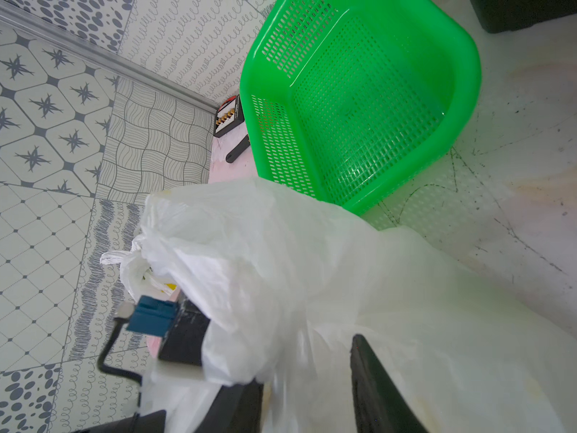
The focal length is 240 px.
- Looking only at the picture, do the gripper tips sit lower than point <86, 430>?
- No.
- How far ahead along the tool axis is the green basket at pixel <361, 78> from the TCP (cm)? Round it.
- Around 35cm forward.
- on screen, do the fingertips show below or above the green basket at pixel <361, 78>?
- In the frame, the fingertips are below the green basket at pixel <361, 78>.
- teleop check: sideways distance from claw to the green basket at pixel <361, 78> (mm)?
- About 85mm to the right, I think.
